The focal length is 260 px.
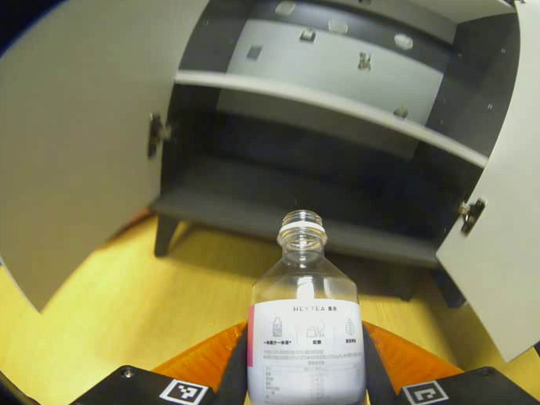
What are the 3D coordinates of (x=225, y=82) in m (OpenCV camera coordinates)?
(-0.056, -0.157, 0.256)

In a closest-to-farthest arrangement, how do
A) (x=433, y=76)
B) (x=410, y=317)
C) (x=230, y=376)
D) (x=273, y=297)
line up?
(x=230, y=376) < (x=273, y=297) < (x=410, y=317) < (x=433, y=76)

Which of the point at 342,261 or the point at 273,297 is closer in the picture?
the point at 273,297

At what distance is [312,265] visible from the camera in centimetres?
12.5

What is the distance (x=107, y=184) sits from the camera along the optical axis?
8.26 inches

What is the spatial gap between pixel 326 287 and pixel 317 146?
47.1 centimetres

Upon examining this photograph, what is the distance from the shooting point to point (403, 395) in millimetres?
49

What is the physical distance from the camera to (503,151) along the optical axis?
221mm

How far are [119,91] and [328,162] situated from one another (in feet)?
1.503

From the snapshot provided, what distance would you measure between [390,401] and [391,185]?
55.3cm

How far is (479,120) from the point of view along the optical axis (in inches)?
11.11

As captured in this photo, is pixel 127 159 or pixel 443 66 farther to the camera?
pixel 443 66

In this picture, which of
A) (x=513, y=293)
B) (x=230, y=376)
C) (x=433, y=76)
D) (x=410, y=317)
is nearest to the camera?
(x=230, y=376)

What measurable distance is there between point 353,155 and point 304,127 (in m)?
0.131

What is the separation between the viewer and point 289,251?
0.138 meters

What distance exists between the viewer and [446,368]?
2.42 inches

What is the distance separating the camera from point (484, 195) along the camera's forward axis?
25.0cm

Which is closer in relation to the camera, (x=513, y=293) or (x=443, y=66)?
(x=513, y=293)

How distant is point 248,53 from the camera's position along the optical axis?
48.9 cm

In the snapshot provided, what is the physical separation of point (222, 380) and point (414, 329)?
346 mm

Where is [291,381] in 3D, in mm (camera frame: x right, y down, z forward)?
(6, 84, 80)

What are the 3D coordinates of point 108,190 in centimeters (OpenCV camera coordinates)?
(-16.3, -1.7, 21.3)

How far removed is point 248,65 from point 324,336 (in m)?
0.601
